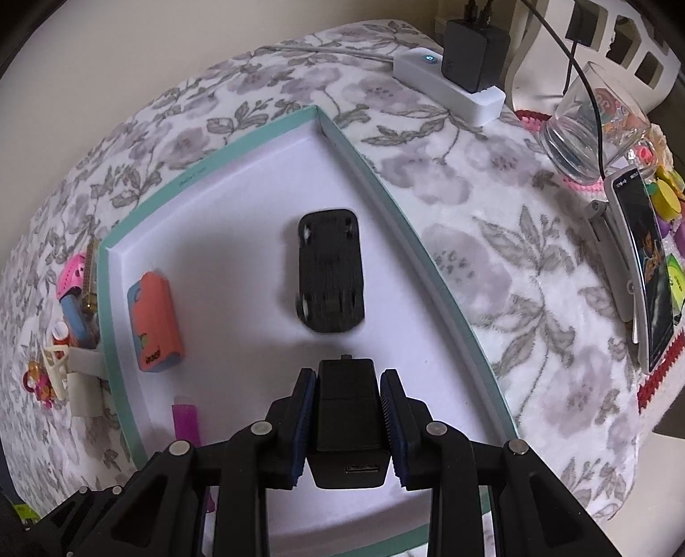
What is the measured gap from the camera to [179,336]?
16.6 centimetres

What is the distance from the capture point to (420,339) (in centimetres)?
15.1

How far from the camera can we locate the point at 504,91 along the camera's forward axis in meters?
0.21

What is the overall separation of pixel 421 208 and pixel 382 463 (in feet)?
0.51

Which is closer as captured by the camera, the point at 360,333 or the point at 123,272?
the point at 360,333

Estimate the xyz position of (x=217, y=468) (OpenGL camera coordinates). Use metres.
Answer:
(-0.036, -0.052, -0.058)

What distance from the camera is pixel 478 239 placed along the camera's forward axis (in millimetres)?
168

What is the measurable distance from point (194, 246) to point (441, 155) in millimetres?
204

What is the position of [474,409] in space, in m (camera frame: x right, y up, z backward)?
(0.077, -0.074, -0.133)

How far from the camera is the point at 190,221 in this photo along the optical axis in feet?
0.66

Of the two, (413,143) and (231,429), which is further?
(413,143)

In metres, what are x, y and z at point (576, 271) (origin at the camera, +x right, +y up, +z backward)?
(0.175, 0.010, -0.151)

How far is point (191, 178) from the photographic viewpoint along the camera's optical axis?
0.19 meters

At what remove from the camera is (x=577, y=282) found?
0.15 metres

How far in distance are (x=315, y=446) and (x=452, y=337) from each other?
0.10m

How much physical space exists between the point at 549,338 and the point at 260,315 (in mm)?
190

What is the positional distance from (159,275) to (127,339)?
0.202 ft

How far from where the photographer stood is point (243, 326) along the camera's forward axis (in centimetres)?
16.6

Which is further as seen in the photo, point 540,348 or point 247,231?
point 247,231

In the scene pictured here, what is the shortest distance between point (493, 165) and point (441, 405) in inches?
7.24

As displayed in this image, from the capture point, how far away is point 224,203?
0.20 metres
